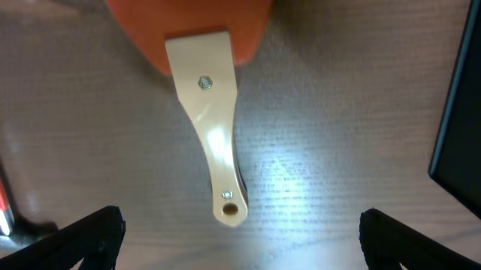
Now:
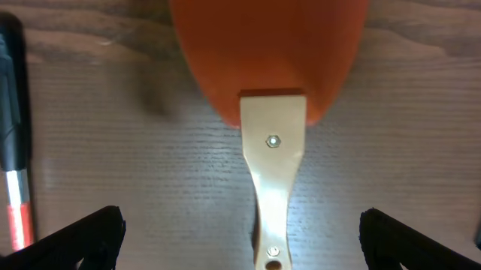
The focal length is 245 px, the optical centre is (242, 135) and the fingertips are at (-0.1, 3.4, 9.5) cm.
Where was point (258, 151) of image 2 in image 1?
[192, 95]
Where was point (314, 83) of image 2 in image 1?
[236, 18]
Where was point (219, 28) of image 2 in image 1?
out of view
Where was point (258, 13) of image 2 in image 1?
out of view
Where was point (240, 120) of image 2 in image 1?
[169, 64]
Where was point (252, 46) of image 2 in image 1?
out of view
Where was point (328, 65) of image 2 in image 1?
out of view
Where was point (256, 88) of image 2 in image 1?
[182, 30]
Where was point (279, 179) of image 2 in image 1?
[218, 121]
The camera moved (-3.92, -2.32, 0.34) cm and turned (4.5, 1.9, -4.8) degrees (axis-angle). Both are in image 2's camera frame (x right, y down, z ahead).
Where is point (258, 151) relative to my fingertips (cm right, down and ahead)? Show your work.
Match in image 1: (192, 95)
Lens distortion: small
With the camera's turn undone = (192, 95) rotated by (-4.5, -1.9, 4.8) degrees = (187, 110)
Shift in x = 187 - 258 = -71 px
Pixels from centre = 187 - 242 = -55 px
Depth = (focal length · move right - pixels from centre · move ahead) / shift = (245 · (-3.92) - (-55) · 0.34) / (-71) = (-960.4 - (-18.7)) / (-71) = -941.7 / (-71) = 13.3 cm
Right of the camera = (x - centre x) · depth / focal length = (258 - 242) · 13.3 / 245 = 0.9 cm
Down from the camera = (y - centre y) · depth / focal length = (151 - 135) · 13.3 / 245 = 0.9 cm
Offset = (right, down, depth) - fingertips = (0.9, 0.9, 13.3) - (-0.1, 3.4, 9.5) = (1.0, -2.5, 3.8) cm
Between the fingers? no
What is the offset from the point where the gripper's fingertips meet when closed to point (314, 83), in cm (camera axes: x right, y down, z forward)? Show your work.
Match in image 1: (236, 18)
Lens distortion: small
With the camera's turn undone = (236, 18) rotated by (-4.5, -1.9, 4.8) degrees = (237, 40)
Shift in x = 237 - 314 = -77 px
Pixels from centre = 237 - 242 = -5 px
Depth = (focal length · move right - pixels from centre · move ahead) / shift = (245 · (-3.92) - (-5) · 0.34) / (-77) = (-960.4 - (-1.7)) / (-77) = -958.7 / (-77) = 12.5 cm
Right of the camera = (x - centre x) · depth / focal length = (314 - 242) · 12.5 / 245 = 3.7 cm
Down from the camera = (y - centre y) · depth / focal length = (83 - 135) · 12.5 / 245 = -2.7 cm
Offset = (right, down, depth) - fingertips = (3.7, -2.7, 12.5) - (-0.1, 3.4, 9.5) = (3.8, -6.1, 3.0) cm
Between the fingers? no
